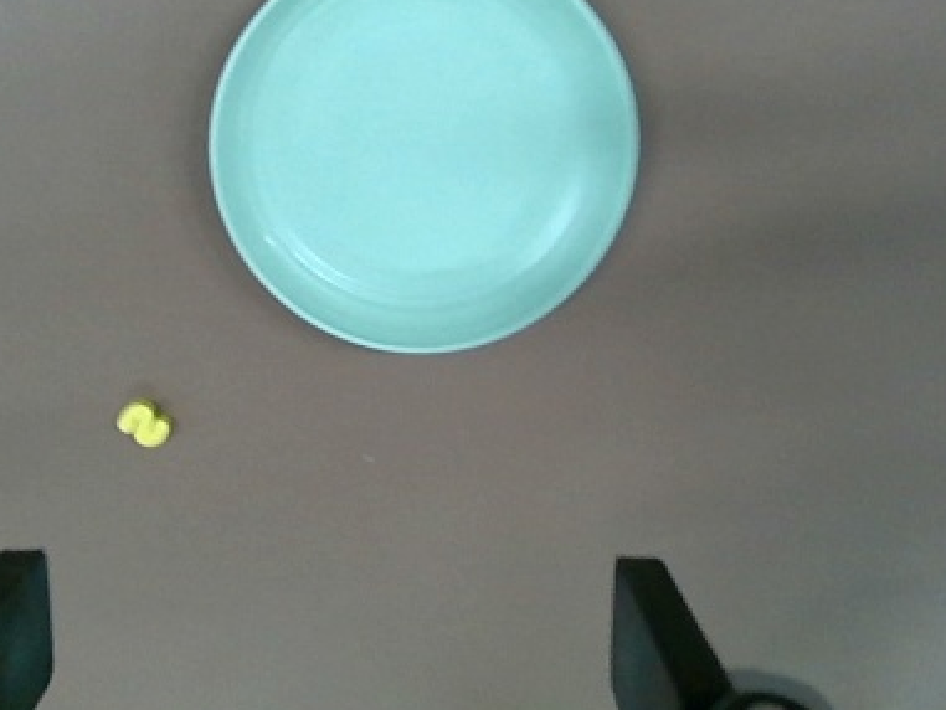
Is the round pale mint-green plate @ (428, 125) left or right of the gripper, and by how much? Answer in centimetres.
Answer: Right 2.6 cm
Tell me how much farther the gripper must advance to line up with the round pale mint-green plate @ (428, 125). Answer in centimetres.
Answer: Roughly 31.2 cm
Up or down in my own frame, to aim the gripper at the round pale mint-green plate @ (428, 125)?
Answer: Up
